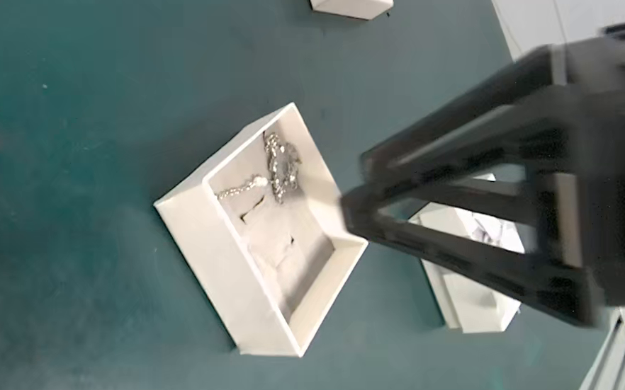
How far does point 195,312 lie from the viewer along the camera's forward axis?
0.186m

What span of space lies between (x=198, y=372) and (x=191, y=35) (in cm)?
14.3

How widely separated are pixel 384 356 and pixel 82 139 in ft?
0.651

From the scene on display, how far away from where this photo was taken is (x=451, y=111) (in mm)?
213

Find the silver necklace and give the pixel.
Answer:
[273, 165]

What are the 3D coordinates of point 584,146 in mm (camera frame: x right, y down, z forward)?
(76, -14, 168)

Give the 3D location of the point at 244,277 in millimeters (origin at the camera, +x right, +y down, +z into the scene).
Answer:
(-27, 30, 183)

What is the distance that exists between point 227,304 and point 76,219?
2.70 inches

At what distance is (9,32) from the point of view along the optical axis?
14.6cm

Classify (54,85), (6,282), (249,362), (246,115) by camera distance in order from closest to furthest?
(6,282)
(54,85)
(249,362)
(246,115)

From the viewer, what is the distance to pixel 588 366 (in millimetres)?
550

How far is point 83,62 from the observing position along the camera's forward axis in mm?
169

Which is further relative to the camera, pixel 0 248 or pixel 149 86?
pixel 149 86

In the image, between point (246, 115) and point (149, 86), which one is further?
point (246, 115)

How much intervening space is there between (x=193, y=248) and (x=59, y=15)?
0.100 metres

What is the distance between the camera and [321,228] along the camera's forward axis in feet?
0.829

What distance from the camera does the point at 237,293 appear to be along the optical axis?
18.6cm

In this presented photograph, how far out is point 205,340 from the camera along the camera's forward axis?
18.6 centimetres
